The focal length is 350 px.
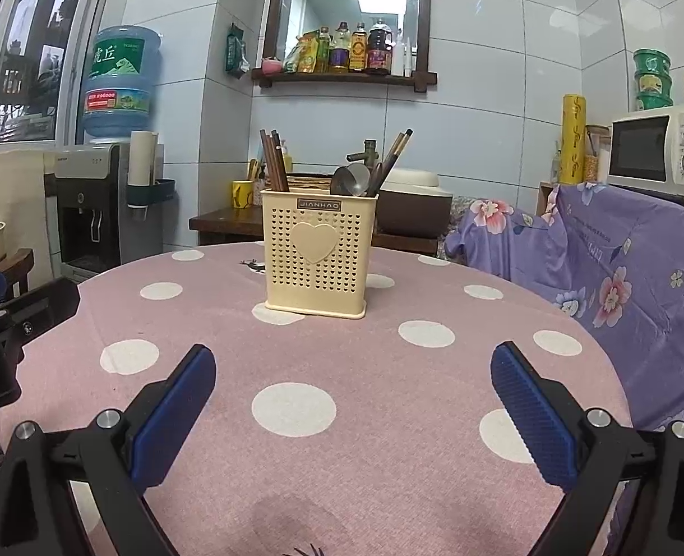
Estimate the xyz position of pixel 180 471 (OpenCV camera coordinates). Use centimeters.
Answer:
(-11.0, 13.4, 19.0)

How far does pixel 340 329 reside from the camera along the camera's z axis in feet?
1.37

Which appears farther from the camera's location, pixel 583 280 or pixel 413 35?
pixel 413 35

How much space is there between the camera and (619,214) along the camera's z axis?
2.286 ft

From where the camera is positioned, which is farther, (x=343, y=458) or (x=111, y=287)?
(x=111, y=287)

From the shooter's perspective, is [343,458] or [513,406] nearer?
[513,406]

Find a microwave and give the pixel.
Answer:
(655, 149)

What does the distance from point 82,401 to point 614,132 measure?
4.594ft

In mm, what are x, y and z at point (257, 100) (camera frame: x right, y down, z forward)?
(-381, -777, 1350)

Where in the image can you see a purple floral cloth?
[661, 278]

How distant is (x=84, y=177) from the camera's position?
0.83 metres

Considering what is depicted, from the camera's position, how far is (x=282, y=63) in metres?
1.22

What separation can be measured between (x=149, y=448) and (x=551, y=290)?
109.1 centimetres

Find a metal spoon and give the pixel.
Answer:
(351, 179)

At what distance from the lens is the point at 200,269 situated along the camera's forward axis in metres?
0.58

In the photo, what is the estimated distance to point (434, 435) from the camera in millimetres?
246

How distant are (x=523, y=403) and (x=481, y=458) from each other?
0.17 m

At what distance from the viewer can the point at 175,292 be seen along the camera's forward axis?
481 millimetres

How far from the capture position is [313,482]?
0.656ft

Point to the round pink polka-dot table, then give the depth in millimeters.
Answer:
(352,418), 266 millimeters

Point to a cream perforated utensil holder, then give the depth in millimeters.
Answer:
[318,252], 422 millimeters

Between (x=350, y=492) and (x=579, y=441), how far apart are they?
0.569 feet
